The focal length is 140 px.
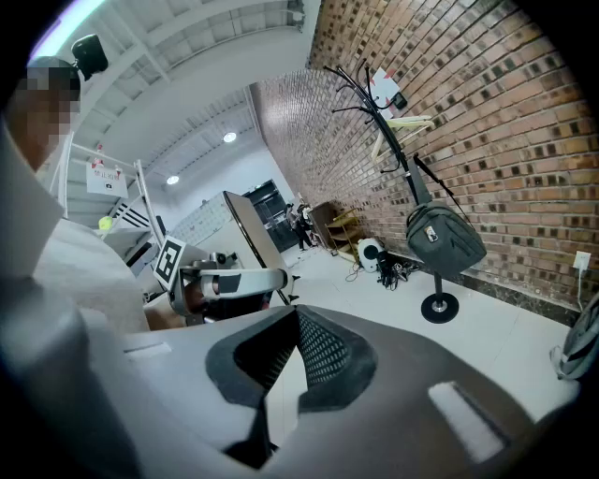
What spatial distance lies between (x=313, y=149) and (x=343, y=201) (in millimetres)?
1036

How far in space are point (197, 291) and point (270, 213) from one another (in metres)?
6.46

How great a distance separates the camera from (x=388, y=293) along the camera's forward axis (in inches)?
47.29

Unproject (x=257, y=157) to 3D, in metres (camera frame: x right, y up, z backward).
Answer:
(-1.932, 3.718, -5.912)

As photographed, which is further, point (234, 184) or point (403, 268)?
point (234, 184)

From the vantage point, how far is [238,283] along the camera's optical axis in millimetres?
151

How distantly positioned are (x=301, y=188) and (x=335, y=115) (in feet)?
10.52

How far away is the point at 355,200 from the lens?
1.87 meters

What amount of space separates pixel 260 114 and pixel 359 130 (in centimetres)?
478.4

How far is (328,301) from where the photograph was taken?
64.78 inches

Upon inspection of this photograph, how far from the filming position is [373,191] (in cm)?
138.8

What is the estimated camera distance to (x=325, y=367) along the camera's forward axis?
0.220 feet

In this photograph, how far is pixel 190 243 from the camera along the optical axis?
1.73 m

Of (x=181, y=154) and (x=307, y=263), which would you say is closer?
(x=307, y=263)

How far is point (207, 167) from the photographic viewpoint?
575.1 centimetres

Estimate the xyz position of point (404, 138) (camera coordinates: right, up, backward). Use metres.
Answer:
(0.731, 0.687, -0.727)

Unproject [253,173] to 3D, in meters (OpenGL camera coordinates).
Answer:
(-2.123, 2.942, -5.985)

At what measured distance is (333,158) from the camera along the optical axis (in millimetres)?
1772

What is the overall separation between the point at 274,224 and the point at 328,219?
13.463 feet

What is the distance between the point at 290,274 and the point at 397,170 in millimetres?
2407

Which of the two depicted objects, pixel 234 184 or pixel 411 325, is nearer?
pixel 411 325

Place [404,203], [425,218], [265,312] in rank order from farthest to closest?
[404,203]
[425,218]
[265,312]

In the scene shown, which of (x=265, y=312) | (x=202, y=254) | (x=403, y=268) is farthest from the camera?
(x=403, y=268)
